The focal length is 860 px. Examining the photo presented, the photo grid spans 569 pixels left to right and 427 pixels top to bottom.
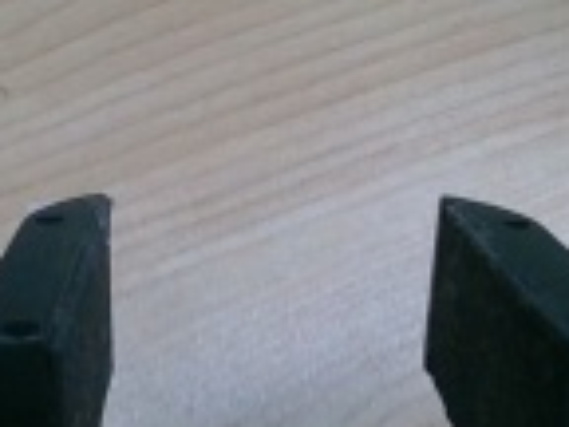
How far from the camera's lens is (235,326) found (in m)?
0.14

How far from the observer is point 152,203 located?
152mm

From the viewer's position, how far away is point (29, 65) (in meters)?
0.17

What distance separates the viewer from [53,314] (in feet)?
0.24

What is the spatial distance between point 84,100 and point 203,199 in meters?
0.03

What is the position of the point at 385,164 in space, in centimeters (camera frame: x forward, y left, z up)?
(16.2, -1.8, 0.9)

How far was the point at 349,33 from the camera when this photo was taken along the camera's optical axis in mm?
184

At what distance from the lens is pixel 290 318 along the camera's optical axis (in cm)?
14.0

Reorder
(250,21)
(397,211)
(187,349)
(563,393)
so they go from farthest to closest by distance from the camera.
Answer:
(250,21), (397,211), (187,349), (563,393)

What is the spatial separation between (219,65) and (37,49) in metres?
0.04

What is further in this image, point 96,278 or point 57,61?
point 57,61

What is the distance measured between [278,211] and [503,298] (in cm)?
7.2

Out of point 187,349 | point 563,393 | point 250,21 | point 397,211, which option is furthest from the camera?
point 250,21

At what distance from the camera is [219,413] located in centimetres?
12.9

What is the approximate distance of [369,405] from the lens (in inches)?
5.20

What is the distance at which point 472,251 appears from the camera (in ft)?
0.30

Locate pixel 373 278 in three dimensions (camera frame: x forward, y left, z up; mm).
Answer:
(146, -14, -11)

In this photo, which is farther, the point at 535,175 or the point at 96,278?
the point at 535,175

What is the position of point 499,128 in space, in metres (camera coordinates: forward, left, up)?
(0.171, -0.041, 0.016)

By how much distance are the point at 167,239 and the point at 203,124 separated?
0.03m

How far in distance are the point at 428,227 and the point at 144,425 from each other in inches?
2.41

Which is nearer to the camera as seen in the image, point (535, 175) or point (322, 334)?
point (322, 334)

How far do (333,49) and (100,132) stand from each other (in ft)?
0.17
